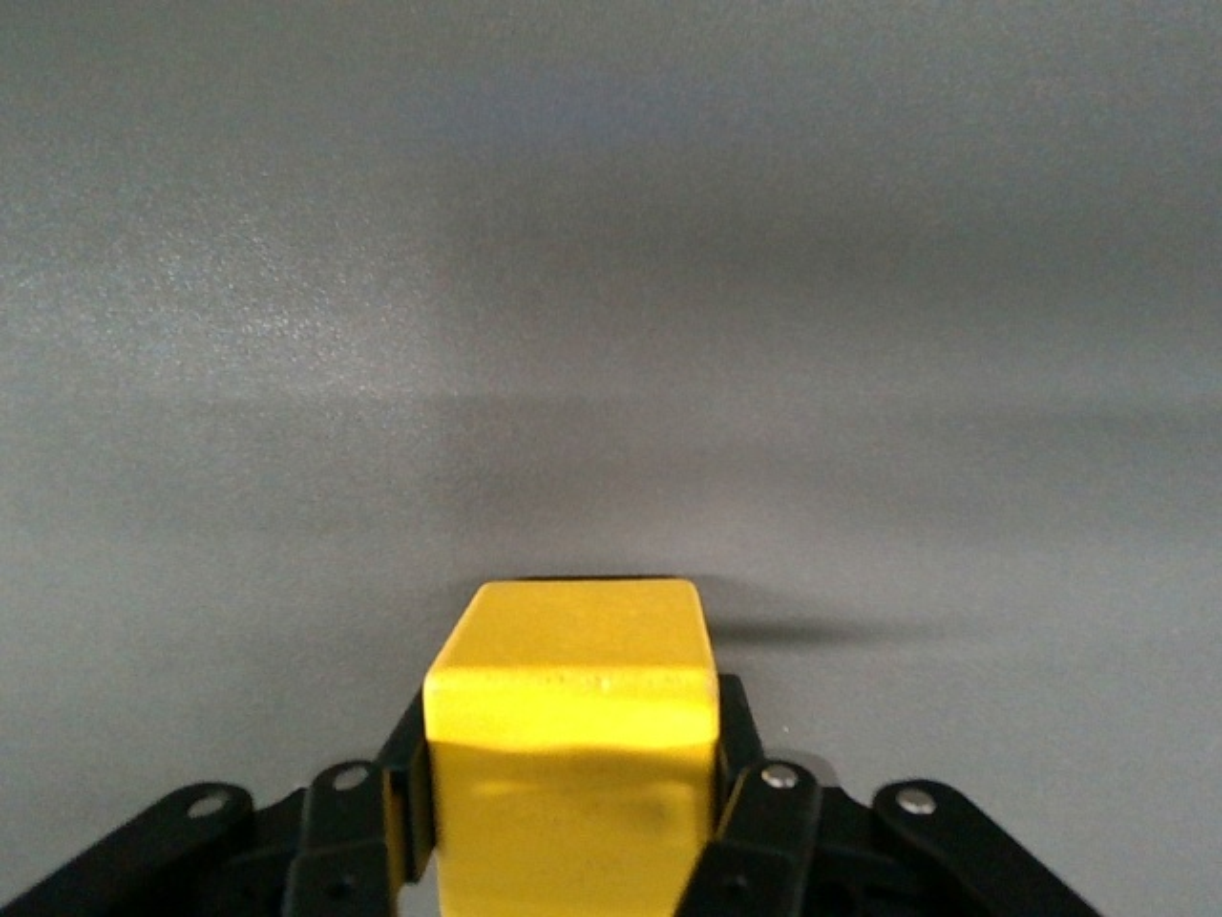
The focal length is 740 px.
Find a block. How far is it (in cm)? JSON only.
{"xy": [571, 709], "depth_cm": 12.3}
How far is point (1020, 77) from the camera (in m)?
0.16
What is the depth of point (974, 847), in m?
0.10
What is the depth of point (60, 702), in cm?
18.5
